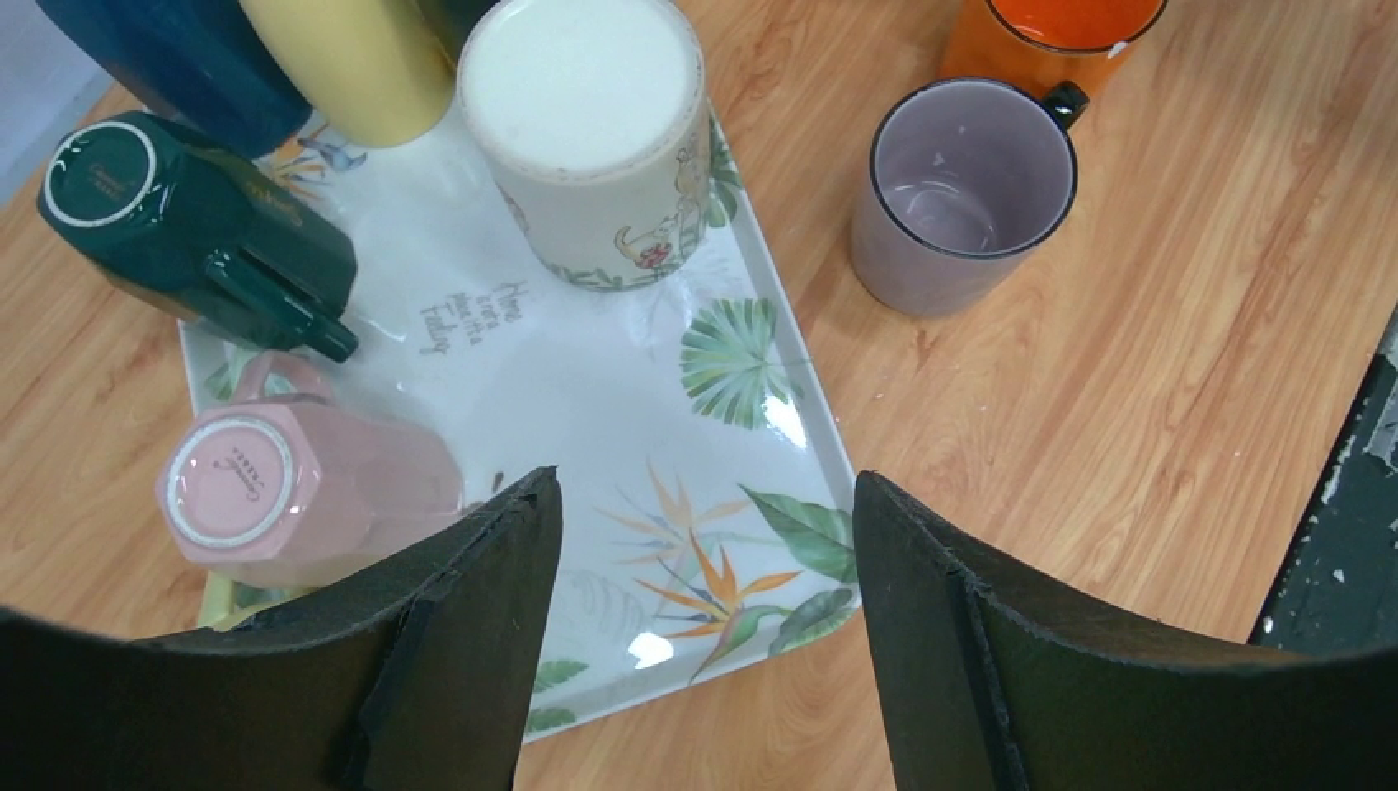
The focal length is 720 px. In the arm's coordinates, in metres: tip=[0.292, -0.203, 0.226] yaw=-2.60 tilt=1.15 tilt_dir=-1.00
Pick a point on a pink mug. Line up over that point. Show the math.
Pink mug: pixel (304, 486)
Going straight down, the gripper lands at: (737, 548)
Error right in the image: about -0.151 m
Error up in the image: about 0.014 m
Image right, in the arm's axes = (cos(yaw), sin(yaw)) = (cos(-2.60), sin(-2.60)) = (-0.857, -0.516)
Image up, in the arm's axes = (-sin(yaw), cos(yaw)) = (0.516, -0.857)
Move = error right * image right + error up * image up = -0.151 * (-0.857, -0.516) + 0.014 * (0.516, -0.857) = (0.137, 0.066) m
New position = tip + move = (0.292, -0.203) + (0.137, 0.066) = (0.429, -0.137) m
Length of the move = sqrt(0.137^2 + 0.066^2) = 0.152 m
Lined up already (within 0.02 m)? 0.152 >= 0.02, so no
